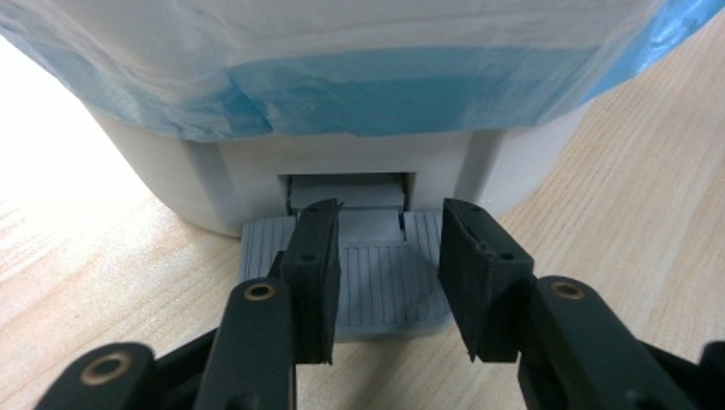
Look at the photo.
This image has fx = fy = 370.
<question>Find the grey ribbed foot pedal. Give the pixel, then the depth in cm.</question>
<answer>(382, 286), 9.6 centimeters</answer>
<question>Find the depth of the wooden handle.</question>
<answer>No wooden handle in this image.</answer>
